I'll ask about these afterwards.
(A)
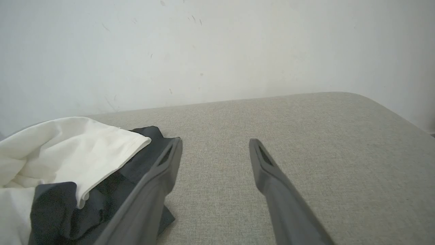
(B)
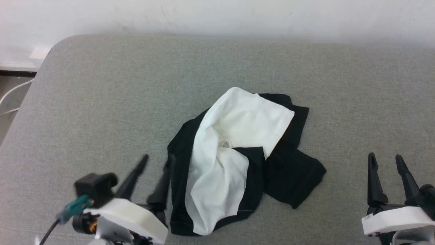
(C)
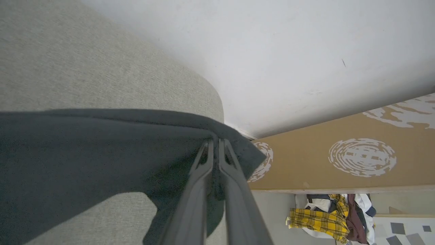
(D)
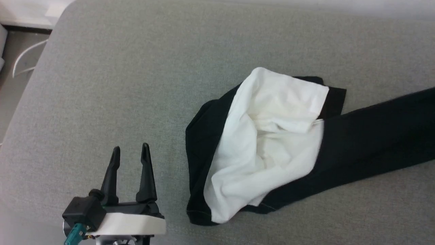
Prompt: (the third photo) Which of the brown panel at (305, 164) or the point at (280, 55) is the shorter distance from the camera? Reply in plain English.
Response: Of the brown panel at (305, 164) and the point at (280, 55), the camera is closer to the point at (280, 55).

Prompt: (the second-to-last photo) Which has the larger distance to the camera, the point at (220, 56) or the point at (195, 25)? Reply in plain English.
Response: Of the pair the point at (220, 56) and the point at (195, 25), the one farther out is the point at (220, 56).

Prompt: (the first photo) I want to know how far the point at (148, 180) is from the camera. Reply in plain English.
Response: Measured from the camera, the point at (148, 180) is 3.0 inches away.

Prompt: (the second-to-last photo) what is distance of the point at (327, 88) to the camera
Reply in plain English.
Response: The depth of the point at (327, 88) is 21.2 inches.

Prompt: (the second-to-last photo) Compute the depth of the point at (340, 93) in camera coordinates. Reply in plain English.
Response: The point at (340, 93) lies at roughly 21.9 inches from the camera.

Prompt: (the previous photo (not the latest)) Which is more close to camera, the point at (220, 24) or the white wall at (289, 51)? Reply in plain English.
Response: Of the two, the point at (220, 24) and the white wall at (289, 51), the one nearest the camera is the point at (220, 24).

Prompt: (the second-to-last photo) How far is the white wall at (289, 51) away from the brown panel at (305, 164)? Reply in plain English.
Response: As the crow flies, the white wall at (289, 51) to the brown panel at (305, 164) is 17.0 inches.

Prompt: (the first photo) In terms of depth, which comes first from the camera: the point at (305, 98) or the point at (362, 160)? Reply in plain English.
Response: The nearer to the camera, of the point at (305, 98) and the point at (362, 160), is the point at (362, 160).

